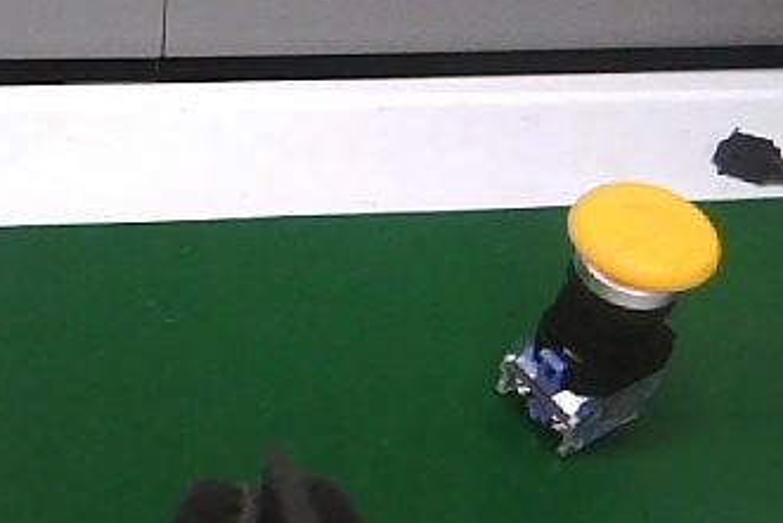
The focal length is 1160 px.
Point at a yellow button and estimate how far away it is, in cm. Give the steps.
Pixel: (637, 233)
Opposite edges: (568, 217), (720, 255)
Apparent size = √((720 − 568)² + (255 − 217)²) = 157 px
Real size ≈ 3.8 cm
Distance from the camera = focal length × real size / apparent size = 1160 × 3.8 / 157 = 28.1 cm
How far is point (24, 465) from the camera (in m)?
0.32
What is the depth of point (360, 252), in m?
0.39
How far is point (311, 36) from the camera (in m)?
0.56
